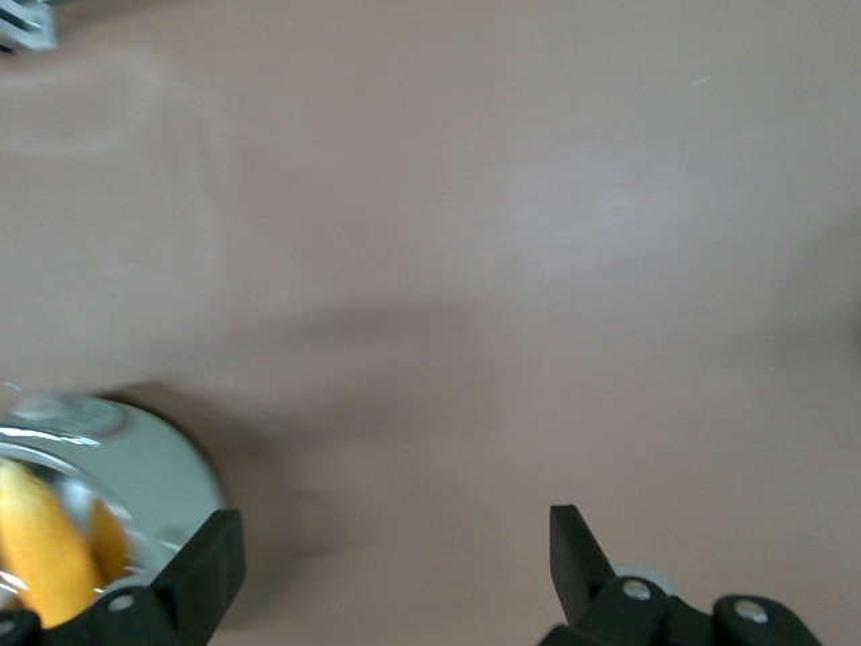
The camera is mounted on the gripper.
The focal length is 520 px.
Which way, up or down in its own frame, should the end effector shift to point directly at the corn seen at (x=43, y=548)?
down

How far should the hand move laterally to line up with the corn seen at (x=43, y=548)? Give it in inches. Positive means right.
-12.3

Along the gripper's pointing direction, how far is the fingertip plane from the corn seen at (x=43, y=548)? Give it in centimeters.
25.5

